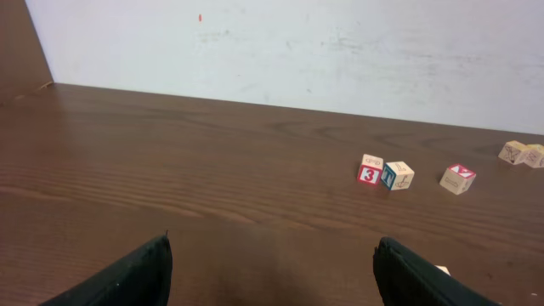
How much farther off is the spot at (297, 123) than the spot at (152, 218)? [cm] Round it.
Answer:
approximately 23 cm
Estimate the real-world distance between the spot at (21, 156) and the spot at (513, 276). [cm] Round it.
Answer:
approximately 63 cm
What is the true 3D distance from the spot at (152, 218) to the spot at (71, 274)? [cm] Round it.
Answer:
approximately 9 cm
So which is further, the spot at (21, 156) or the spot at (513, 276)?
Answer:
the spot at (21, 156)
Is the camera closer to the spot at (71, 274) than to the spot at (495, 171)?
Answer:
yes
